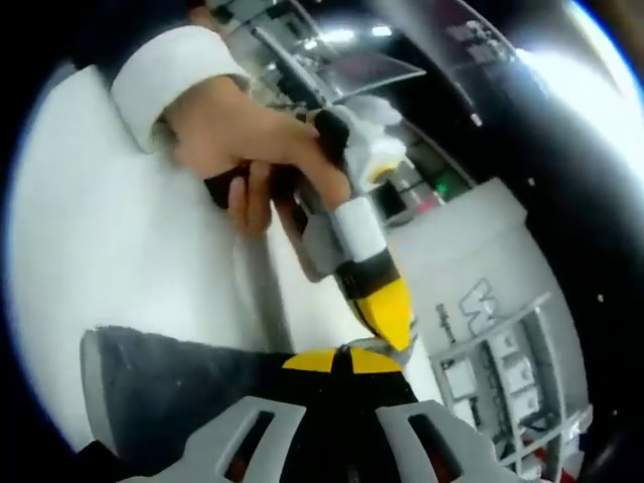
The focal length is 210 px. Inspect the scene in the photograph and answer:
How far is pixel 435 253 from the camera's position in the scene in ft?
8.054

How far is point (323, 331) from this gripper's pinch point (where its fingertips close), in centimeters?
9.0

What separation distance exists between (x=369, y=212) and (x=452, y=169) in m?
4.100

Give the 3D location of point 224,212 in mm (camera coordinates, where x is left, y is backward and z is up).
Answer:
(92, -160, 31)

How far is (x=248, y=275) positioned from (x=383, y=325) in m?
0.105

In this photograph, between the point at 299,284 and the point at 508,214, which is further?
the point at 508,214

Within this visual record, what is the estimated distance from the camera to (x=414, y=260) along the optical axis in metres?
2.561

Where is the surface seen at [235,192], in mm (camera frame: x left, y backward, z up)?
(71, -136, 41)

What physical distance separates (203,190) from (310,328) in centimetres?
15.6

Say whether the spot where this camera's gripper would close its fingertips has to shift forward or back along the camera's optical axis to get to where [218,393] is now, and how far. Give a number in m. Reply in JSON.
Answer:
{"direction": "back", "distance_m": 0.047}

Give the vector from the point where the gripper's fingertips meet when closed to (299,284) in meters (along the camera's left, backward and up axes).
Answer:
(0.048, -0.088, 0.021)

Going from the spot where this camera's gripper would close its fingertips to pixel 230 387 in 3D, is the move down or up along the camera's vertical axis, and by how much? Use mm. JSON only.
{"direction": "down", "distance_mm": 20}

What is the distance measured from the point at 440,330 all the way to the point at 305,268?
8.704 ft

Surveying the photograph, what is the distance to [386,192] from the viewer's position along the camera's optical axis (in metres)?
3.437

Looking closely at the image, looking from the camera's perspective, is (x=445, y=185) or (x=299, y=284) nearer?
(x=299, y=284)

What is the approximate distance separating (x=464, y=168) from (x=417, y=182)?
965 millimetres

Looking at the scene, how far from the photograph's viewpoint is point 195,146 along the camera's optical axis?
103 mm

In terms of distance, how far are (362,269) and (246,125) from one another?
0.104 metres

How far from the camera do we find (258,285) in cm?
15.9

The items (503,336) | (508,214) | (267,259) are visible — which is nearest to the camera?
(267,259)

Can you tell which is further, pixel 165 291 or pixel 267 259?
pixel 267 259

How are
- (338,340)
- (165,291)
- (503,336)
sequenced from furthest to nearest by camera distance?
(503,336)
(338,340)
(165,291)

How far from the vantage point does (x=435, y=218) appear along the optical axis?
8.370 feet

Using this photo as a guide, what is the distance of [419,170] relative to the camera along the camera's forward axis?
3.627 m

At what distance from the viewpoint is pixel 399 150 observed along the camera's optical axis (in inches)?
5.98

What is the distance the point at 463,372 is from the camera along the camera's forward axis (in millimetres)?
1619

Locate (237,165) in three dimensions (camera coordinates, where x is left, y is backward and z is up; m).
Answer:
(0.068, -0.130, 0.059)
